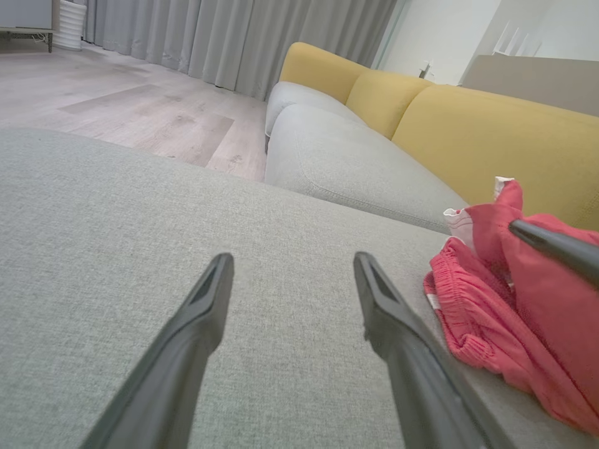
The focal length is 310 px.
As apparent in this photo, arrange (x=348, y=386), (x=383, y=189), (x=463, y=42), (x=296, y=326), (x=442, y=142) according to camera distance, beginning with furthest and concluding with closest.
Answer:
(x=463, y=42) > (x=442, y=142) > (x=383, y=189) > (x=296, y=326) > (x=348, y=386)

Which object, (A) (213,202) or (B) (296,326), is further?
(A) (213,202)

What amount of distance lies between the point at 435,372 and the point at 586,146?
911mm

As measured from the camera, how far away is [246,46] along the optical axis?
325.3cm

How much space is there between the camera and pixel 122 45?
3.119m

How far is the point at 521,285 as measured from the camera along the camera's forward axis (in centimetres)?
22.4

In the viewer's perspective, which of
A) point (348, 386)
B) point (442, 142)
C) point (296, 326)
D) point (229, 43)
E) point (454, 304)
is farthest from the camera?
point (229, 43)

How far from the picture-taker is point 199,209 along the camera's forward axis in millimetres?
296

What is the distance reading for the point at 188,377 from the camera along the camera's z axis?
0.214 ft

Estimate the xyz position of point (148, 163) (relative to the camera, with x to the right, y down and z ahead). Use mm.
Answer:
(-184, -74, 370)

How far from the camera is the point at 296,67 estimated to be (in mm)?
2621

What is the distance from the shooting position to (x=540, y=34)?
166.4cm

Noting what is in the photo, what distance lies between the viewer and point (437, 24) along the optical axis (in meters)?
2.218

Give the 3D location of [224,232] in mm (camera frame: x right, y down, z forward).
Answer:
(-68, 7, 276)

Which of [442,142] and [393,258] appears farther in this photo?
[442,142]

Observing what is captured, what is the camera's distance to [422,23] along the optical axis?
2463mm

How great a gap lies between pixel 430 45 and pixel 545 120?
5.790 ft

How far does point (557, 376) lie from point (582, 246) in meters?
0.089

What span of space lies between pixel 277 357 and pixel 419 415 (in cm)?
13.5

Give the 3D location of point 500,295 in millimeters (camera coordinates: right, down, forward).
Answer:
(158, 56, 239)

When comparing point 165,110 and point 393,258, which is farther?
point 165,110

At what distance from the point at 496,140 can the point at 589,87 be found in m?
0.449

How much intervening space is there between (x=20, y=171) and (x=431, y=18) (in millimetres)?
2845
